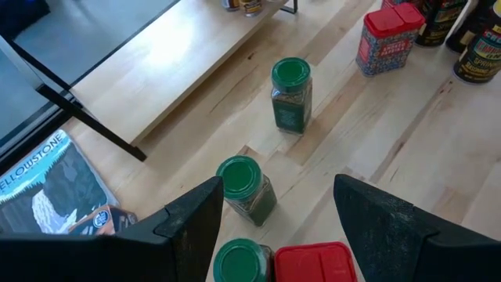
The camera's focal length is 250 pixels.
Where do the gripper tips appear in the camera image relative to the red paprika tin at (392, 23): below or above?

The gripper tips appear below the red paprika tin at (392, 23) in the camera image.

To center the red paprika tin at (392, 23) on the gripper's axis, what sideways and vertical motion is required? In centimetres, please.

To line the gripper up with the red paprika tin at (392, 23) in its own frame, it should move 17.1 centimetres to the right and 8.9 centimetres up.

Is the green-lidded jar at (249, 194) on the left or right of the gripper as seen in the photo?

The answer is left.

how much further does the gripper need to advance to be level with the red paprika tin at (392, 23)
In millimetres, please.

264 millimetres from the fingertips.

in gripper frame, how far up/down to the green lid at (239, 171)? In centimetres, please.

The up/down offset of the green lid at (239, 171) from the tool axis, in the tool frame, is 5.2 centimetres down.

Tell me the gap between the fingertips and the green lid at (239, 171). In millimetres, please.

133 millimetres, roughly.

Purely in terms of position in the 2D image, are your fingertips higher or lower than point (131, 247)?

In the 2D image, the fingertips appear higher than point (131, 247).

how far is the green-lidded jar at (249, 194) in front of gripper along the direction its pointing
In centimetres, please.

Around 10.3 centimetres to go.

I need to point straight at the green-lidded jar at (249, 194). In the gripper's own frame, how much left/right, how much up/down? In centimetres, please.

You'd move 1.3 centimetres to the left and 6.7 centimetres down.

